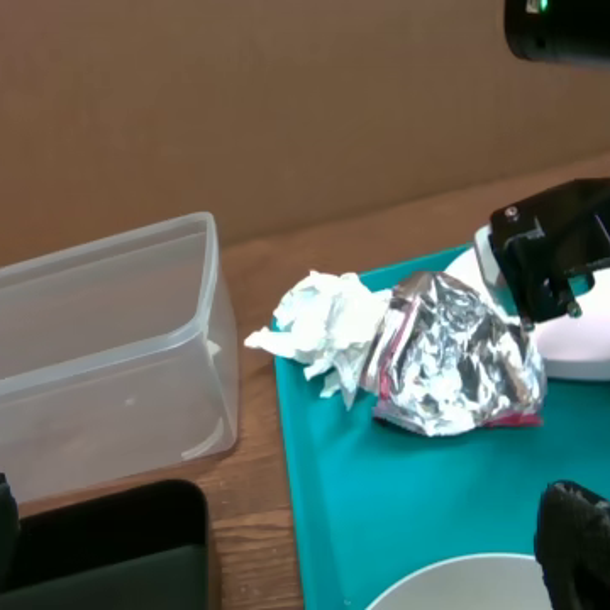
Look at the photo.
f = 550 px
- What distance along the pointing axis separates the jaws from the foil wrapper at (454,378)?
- About 182 mm, forward only.
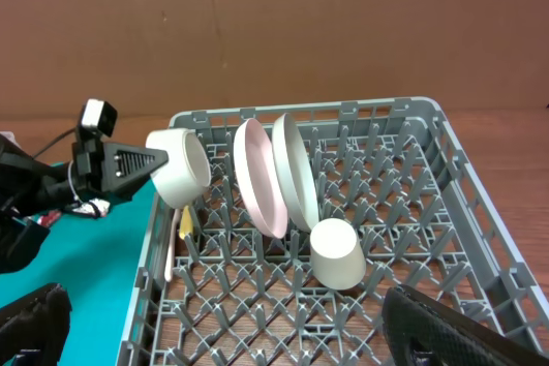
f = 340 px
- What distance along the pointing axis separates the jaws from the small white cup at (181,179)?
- About 327 mm, forward only.
